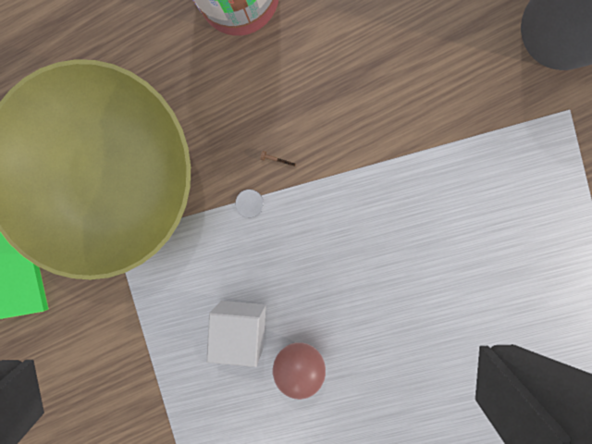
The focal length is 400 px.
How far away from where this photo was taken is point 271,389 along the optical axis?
12.66 inches

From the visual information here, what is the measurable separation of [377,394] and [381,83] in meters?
0.24

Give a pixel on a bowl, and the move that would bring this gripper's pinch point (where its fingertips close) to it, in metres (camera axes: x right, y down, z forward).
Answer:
[90, 169], offset (-0.154, -0.078, 0.221)

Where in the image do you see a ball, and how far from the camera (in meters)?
(299,371), 0.280 meters

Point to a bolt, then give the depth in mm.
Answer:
[277, 159], 305 mm

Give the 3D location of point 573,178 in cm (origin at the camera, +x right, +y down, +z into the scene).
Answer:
(20.6, -3.2, 29.6)

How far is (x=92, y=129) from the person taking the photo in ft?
1.03

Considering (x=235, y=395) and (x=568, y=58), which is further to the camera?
(x=235, y=395)

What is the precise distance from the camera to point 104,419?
33.3cm

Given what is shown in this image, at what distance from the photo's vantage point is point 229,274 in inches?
12.51

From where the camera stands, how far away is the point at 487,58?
0.969 ft

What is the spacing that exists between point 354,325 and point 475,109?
0.615 feet

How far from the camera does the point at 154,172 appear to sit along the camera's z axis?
12.28 inches

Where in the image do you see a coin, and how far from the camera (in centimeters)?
(249, 203), 31.1 centimeters

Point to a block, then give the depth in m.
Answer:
(236,333), 0.283 m

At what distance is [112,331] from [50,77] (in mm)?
199

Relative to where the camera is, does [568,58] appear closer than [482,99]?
Yes

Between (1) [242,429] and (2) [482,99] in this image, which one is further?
(1) [242,429]

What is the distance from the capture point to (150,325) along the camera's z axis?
325 millimetres

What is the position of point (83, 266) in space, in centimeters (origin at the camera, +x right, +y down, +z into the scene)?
(-15.5, 3.3, 29.2)

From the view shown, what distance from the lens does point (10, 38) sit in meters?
0.32

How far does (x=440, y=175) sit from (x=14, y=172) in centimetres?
32.0
